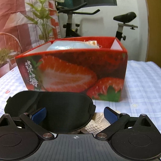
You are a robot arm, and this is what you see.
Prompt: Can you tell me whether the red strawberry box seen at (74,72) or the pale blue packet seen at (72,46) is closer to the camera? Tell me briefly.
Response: That's the red strawberry box.

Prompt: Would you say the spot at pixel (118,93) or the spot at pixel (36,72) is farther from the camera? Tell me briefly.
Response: The spot at pixel (36,72) is more distant.

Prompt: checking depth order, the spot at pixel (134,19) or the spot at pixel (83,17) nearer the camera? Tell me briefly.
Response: That would be the spot at pixel (134,19).

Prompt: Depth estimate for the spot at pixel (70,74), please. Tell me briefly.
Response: Roughly 0.210m from the viewpoint.

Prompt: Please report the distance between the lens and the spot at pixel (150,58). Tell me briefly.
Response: I'd estimate 0.497m.

